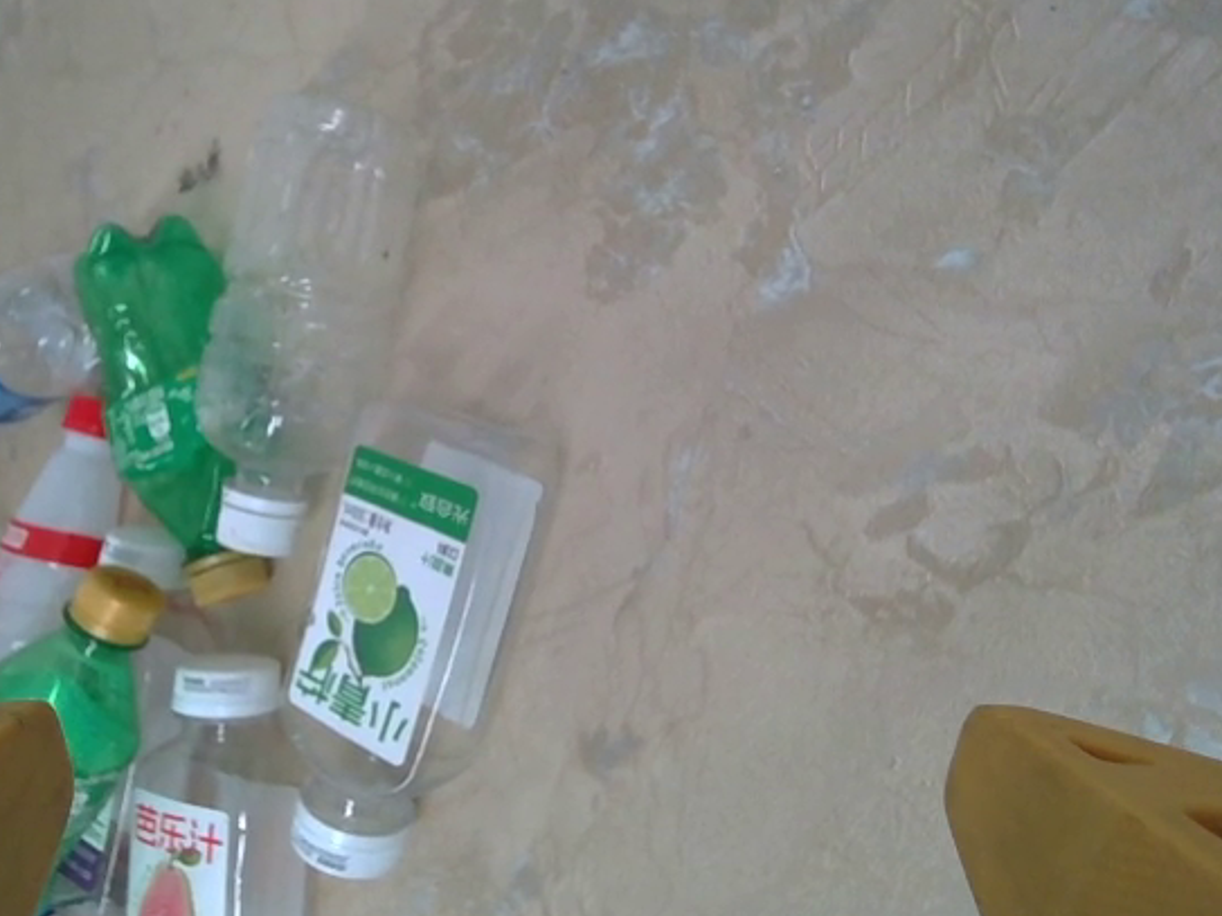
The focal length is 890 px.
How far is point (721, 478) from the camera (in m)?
0.276
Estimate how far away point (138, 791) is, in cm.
33.4
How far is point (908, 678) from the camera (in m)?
0.245
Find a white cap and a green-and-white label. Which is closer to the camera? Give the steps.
White cap: pixel (228, 685), depth ≈ 32.7 cm
Green-and-white label: pixel (403, 521), depth ≈ 28.7 cm
Compare the depths: 28.7 < 32.7
Answer: green-and-white label
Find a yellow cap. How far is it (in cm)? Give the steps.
Location: (118, 606)
Edge pixels: (80, 588), (154, 625)
Apparent size = √((154 - 80)² + (625 - 588)²) = 83 px
Real size ≈ 2.9 cm
Depth = focal length · real size / apparent size = 890 · 2.9 / 83 = 31.1 cm
